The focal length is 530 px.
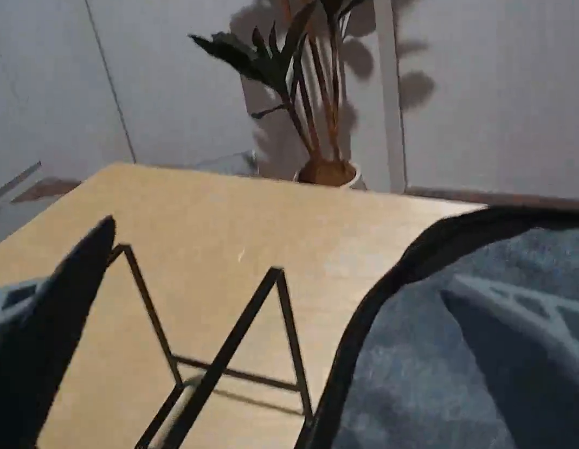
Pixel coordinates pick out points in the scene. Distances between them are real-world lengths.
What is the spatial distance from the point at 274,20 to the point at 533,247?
144.2 centimetres

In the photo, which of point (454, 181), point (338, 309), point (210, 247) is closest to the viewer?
point (338, 309)

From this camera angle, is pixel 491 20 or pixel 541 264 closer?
pixel 541 264

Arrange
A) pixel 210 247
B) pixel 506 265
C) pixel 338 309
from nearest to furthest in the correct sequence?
pixel 506 265, pixel 338 309, pixel 210 247

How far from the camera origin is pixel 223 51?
141.9cm

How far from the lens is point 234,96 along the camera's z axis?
2020 mm

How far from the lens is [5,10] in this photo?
1999 millimetres

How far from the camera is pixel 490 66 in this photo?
158.7cm

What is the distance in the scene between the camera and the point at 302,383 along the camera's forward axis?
1.100 feet

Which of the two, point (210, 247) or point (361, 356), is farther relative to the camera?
point (210, 247)

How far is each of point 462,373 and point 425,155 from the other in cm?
170.4

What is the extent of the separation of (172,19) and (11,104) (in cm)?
95.2

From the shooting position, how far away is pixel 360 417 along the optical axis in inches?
8.97

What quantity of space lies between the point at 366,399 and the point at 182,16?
6.296 ft

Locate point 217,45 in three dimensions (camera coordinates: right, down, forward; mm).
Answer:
(-200, -485, 1407)

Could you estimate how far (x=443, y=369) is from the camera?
0.786 feet

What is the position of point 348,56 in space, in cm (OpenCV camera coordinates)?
(18.2, -49.6, 154.6)

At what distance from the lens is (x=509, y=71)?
1.572 m

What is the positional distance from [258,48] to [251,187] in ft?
3.197

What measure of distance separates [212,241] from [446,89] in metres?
1.351

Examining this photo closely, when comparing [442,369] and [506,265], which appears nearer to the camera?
[442,369]

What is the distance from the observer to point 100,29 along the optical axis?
210.0cm

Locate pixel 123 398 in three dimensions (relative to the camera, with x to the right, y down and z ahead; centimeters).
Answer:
(-12.8, 13.8, 41.8)
